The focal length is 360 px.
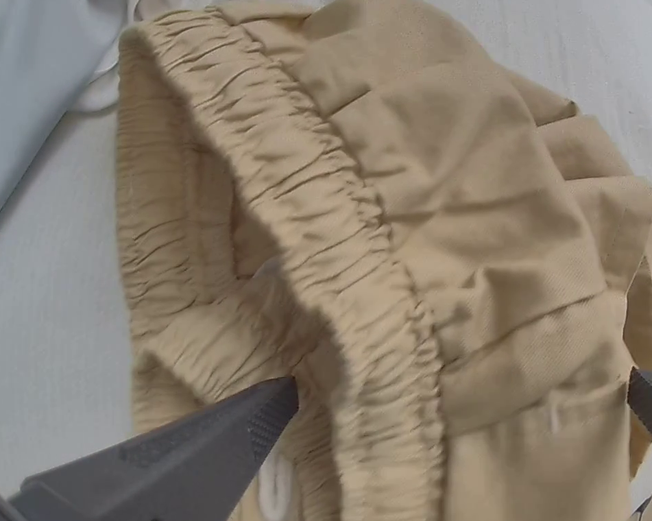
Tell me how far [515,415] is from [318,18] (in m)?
0.133

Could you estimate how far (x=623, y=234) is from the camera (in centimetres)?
12.0

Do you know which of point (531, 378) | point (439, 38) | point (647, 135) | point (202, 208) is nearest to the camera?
point (531, 378)

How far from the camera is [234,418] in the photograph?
8.0cm

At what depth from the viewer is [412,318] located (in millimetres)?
84

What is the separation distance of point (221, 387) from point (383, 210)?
0.248 feet

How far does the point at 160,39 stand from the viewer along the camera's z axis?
0.087 m

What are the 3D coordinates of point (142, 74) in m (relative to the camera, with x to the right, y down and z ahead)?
(-0.061, -0.054, 0.102)

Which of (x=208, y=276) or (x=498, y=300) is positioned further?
(x=208, y=276)

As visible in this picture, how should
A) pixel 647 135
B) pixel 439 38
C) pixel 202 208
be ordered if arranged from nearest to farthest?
pixel 439 38 → pixel 202 208 → pixel 647 135

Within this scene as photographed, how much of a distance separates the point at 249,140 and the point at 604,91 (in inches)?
14.19

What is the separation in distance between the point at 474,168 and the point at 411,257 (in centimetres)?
3.3

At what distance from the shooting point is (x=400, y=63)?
90 millimetres

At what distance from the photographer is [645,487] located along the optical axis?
237 millimetres

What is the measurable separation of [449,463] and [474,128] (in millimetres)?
95

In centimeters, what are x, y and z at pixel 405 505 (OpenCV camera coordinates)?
(1.6, 6.6, 8.6)

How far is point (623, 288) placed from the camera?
0.132 m

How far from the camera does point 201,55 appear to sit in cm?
8.7

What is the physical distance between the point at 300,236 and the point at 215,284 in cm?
5.7

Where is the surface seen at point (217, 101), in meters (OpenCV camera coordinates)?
(-0.028, -0.037, 0.084)

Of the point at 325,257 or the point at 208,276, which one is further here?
the point at 208,276

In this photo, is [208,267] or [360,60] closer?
[360,60]

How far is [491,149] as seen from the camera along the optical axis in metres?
0.095
